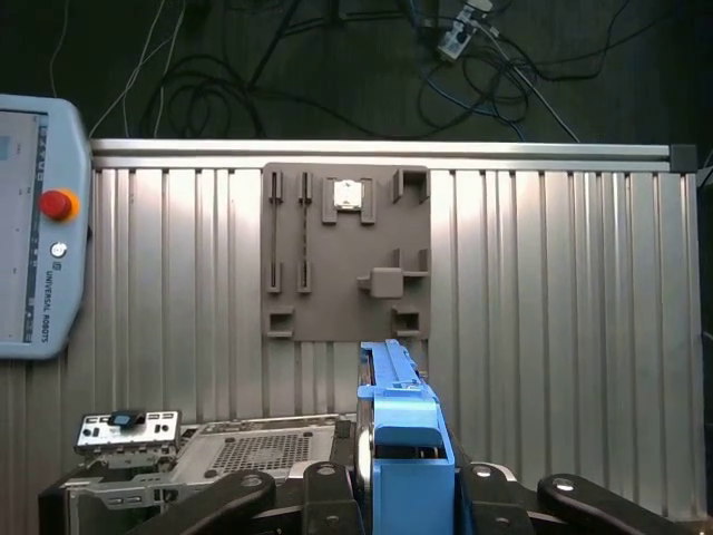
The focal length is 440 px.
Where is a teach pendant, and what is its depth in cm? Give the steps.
Position in the image: (33, 223)
Opposite edges: (45, 98), (45, 359)
Apparent span = 359 - 98 = 261 px
True span ~ 29.3 cm
Depth = focal length * true span / apparent span = 440 * 29.3 / 261 = 49.4 cm
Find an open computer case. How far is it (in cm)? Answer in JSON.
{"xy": [240, 451], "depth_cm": 42.9}
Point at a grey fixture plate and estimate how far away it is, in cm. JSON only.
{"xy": [347, 251], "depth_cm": 54.1}
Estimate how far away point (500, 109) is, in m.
1.423
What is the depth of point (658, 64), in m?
1.462
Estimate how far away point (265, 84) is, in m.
1.374
